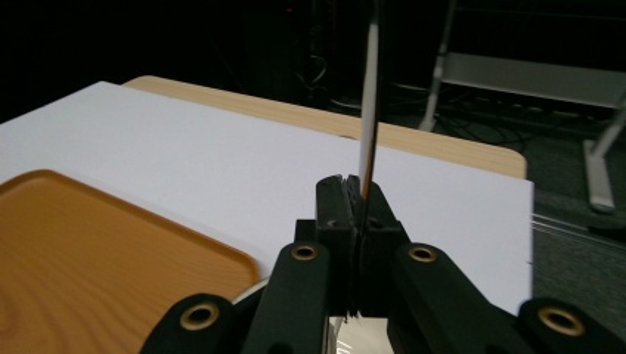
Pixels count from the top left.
I want the one farther from the camera, the point at (604, 137) or the point at (257, 226).
The point at (604, 137).
I want the one farther from the camera, the point at (145, 98) or the point at (138, 139).
The point at (145, 98).
I want the one farther from the camera, the point at (440, 98) or the point at (290, 176).
The point at (440, 98).
How far apart are the point at (245, 199) and the point at (290, 176) in real space, point to point, in centimetres?
6.5 cm.
does the camera sit more than 81 cm from the point at (245, 199)
No.
distance from the point at (138, 139) to the point at (604, 137), in centimetres?
186.9 cm.
